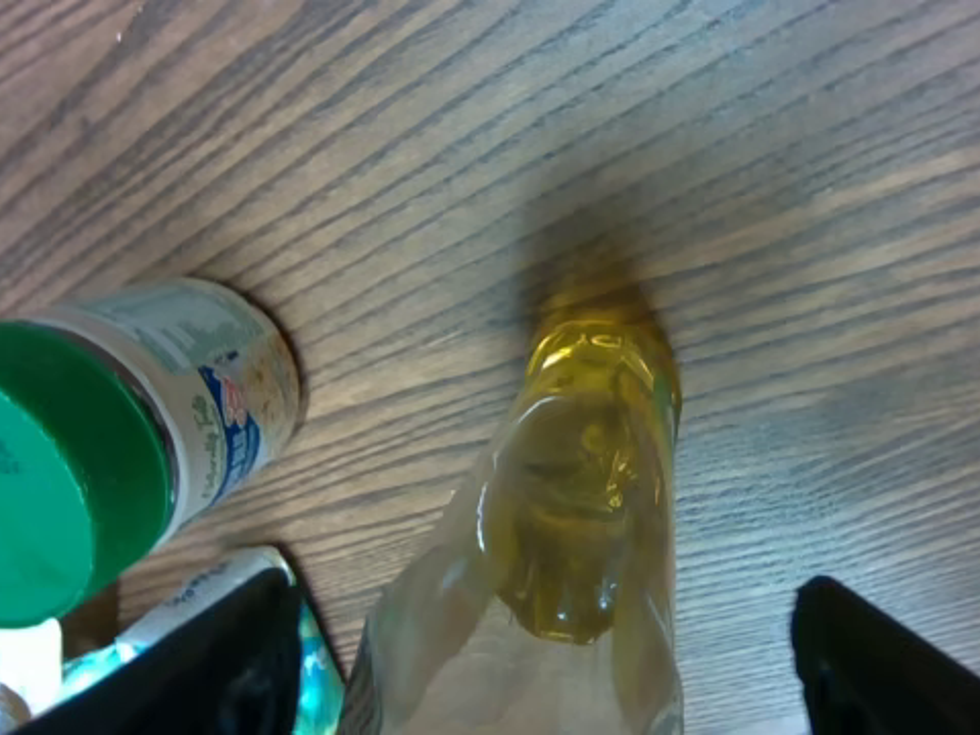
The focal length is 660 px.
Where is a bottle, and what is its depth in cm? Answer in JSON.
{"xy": [109, 405], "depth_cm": 14.1}
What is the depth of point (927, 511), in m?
0.195
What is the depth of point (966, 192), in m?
0.167
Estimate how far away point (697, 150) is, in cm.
17.4
